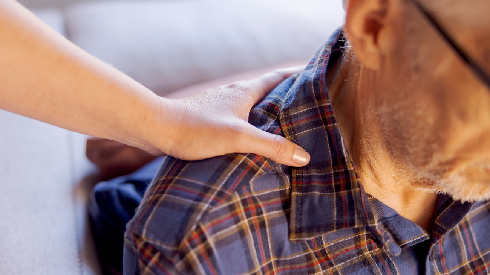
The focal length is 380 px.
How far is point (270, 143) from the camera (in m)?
0.31
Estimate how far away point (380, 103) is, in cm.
31.1
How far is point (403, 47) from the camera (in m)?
0.28
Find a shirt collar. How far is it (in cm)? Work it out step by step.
Pixel: (336, 169)
Endpoints: (293, 84), (393, 255)
Apparent size = sqrt((393 - 293)^2 + (255 - 84)^2) = 198 px
Physical size: about 17.0 cm
Distance = focal length * physical size / apparent size = 380 * 17.0 / 198 = 32.6 cm
